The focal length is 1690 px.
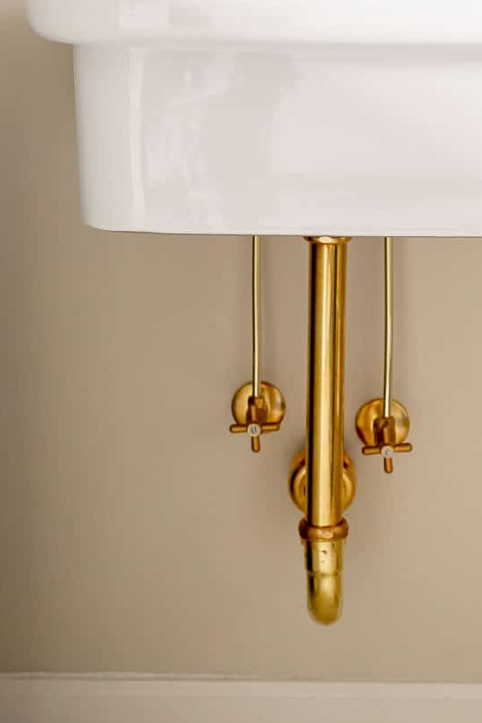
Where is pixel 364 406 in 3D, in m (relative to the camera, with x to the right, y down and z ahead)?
(0.14, 0.05, 1.84)

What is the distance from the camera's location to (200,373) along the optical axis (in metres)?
1.87

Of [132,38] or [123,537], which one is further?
[123,537]

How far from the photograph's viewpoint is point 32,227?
1.86 m

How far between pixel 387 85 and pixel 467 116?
0.23 feet

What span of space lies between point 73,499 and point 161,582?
137 mm

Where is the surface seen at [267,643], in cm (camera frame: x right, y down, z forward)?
(3, 32, 191)

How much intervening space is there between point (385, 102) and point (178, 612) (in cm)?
75

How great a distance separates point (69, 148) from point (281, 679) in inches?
25.2

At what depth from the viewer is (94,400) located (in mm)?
1883

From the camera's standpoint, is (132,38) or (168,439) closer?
(132,38)

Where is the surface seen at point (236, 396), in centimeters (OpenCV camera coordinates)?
(0, 4, 183)

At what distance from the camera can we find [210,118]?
140 cm

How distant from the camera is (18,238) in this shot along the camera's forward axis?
6.11ft

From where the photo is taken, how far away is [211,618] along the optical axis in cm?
191

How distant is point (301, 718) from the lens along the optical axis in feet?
6.28

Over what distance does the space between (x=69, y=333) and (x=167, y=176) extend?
49cm

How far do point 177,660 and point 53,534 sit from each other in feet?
0.66

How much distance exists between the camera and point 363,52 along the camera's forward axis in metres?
1.37

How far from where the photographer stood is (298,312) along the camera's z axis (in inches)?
73.4

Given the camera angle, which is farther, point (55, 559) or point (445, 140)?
point (55, 559)
